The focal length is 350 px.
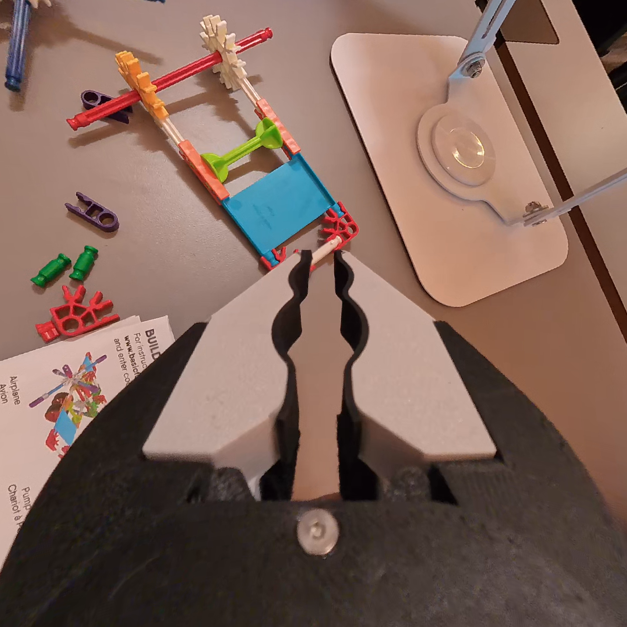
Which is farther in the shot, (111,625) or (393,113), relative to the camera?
(393,113)

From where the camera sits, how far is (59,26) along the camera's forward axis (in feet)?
0.624

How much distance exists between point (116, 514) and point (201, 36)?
24.5 cm

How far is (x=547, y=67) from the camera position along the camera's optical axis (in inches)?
13.64

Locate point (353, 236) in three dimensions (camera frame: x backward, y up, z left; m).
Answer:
(-0.218, 0.050, -0.025)

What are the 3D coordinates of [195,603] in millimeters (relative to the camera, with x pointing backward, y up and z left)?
(-46, -35, 14)

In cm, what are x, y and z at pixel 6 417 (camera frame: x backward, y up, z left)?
(-14.2, -3.9, 11.8)

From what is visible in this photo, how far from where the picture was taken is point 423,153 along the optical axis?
255 mm

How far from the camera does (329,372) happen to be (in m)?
0.210

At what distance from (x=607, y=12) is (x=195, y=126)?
6.899 ft

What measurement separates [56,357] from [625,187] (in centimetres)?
50.1

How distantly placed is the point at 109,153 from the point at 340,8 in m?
0.219

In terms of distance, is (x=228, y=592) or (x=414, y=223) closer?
(x=228, y=592)

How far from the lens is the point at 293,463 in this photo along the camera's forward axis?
0.634 ft

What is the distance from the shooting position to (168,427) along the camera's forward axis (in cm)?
7.0

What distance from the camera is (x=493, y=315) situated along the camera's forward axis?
0.259 metres

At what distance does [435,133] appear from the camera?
10.18 inches

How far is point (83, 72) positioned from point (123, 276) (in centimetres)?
12.1

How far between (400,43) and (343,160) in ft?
0.433

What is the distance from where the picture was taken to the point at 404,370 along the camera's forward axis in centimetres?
8.1
